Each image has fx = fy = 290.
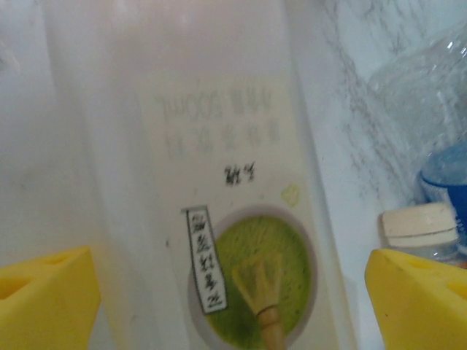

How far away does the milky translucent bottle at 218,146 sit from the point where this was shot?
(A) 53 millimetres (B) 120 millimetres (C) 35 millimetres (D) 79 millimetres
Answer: B
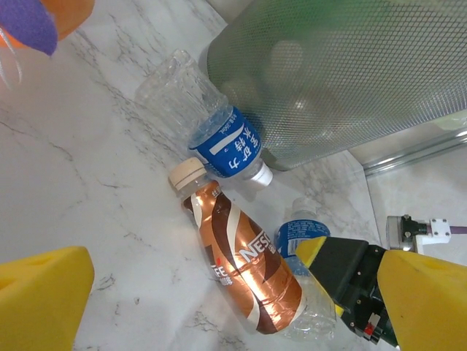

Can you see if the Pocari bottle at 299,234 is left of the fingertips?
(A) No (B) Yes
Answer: A
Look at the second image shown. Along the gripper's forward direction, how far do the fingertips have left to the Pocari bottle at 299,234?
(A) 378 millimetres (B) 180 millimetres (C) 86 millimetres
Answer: B
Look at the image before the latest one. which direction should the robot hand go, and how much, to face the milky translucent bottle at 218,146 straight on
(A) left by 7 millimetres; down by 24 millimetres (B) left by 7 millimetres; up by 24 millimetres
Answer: B
